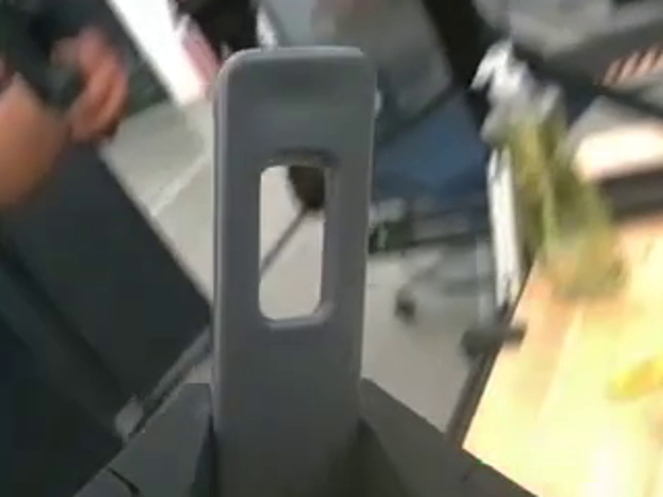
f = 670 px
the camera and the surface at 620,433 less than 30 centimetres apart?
No.

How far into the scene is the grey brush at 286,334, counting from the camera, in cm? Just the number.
8.4

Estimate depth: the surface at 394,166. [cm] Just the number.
191.6

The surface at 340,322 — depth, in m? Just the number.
0.085

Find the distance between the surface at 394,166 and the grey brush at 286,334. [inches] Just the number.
73.0

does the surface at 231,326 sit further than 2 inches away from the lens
Yes.

